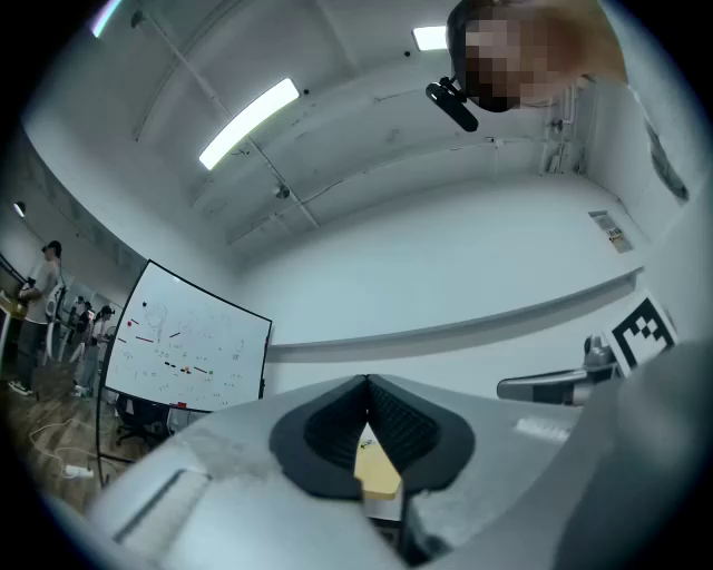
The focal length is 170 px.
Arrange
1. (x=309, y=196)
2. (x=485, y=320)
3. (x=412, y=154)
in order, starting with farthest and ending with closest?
(x=309, y=196), (x=412, y=154), (x=485, y=320)

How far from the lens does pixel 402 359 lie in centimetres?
109.8

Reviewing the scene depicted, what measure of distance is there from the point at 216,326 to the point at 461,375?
1758mm

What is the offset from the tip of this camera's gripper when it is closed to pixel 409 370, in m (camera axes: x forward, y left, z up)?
(0.932, -0.321, -0.508)

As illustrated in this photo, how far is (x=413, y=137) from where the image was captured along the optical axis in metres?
1.37

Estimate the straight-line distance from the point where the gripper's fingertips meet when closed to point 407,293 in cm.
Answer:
111.7

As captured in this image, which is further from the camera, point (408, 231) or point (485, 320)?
point (408, 231)

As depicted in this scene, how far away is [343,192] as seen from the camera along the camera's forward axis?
1.75 metres

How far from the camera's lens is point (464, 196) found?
1.43 m

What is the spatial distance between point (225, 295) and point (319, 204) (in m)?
1.97

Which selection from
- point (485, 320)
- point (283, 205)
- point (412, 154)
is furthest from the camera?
point (283, 205)

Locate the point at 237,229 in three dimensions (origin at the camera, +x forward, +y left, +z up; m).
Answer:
(2.344, 2.041, 0.960)

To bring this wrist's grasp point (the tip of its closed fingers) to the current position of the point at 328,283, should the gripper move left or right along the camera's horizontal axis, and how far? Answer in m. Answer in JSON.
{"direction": "left", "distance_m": 0.310}

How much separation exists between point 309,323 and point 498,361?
1435mm

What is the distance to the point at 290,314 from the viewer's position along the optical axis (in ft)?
5.03

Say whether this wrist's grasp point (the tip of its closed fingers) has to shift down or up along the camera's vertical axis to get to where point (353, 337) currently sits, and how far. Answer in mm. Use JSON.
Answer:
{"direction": "down", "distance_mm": 309}

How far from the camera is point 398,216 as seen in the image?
5.362 ft

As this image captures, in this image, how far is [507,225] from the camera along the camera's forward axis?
1095 millimetres

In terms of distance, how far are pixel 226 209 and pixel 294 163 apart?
1364mm

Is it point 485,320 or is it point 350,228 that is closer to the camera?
point 485,320

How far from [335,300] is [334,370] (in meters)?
0.57

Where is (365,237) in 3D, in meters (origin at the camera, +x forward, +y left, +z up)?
(1.654, -0.054, 0.505)

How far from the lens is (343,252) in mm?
1675

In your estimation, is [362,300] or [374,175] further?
[374,175]

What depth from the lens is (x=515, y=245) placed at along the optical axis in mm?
995

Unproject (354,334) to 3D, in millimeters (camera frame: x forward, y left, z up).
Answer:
(1176, 42, -340)

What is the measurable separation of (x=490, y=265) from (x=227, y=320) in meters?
2.04
